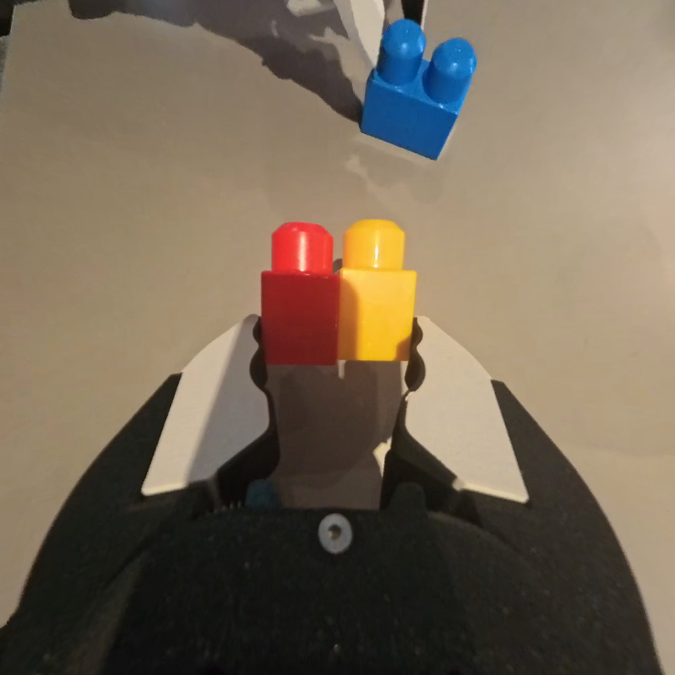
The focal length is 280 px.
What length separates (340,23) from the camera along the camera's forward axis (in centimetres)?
23.7

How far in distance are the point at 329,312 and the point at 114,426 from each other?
0.538ft

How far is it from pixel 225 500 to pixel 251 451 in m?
0.01

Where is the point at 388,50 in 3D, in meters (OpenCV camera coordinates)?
(0.030, -0.169, 0.167)

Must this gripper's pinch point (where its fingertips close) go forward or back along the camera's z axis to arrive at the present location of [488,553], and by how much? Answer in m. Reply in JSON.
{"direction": "back", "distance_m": 0.097}

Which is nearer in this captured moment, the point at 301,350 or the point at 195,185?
the point at 301,350

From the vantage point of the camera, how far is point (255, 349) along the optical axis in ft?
0.33

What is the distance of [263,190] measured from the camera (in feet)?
0.69

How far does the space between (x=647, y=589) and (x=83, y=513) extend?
290 millimetres

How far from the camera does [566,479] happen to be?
62 mm

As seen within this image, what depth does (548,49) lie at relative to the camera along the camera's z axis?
240 mm

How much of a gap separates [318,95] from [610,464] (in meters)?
0.34

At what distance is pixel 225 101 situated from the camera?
22.0 cm

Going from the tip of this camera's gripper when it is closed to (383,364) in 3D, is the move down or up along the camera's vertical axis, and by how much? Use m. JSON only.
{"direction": "down", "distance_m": 0.028}

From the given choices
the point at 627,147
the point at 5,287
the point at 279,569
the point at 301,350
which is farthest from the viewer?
the point at 627,147

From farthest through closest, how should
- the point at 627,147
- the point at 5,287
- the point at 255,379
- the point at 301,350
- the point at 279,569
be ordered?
the point at 627,147, the point at 5,287, the point at 301,350, the point at 255,379, the point at 279,569

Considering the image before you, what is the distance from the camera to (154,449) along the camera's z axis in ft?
0.22

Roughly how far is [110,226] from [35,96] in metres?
0.13

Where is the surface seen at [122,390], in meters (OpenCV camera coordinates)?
(-0.138, 0.034, 0.181)

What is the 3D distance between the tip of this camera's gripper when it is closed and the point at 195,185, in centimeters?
16.0

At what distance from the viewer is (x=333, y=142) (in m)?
0.22

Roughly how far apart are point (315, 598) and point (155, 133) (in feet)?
0.95

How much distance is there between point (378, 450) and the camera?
181mm

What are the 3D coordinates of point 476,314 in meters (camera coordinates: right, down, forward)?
(0.097, -0.016, 0.198)

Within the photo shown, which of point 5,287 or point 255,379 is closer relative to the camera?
point 255,379

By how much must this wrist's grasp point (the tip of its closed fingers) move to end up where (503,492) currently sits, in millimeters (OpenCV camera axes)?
(35, 42, -84)

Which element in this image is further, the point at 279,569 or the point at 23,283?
the point at 23,283
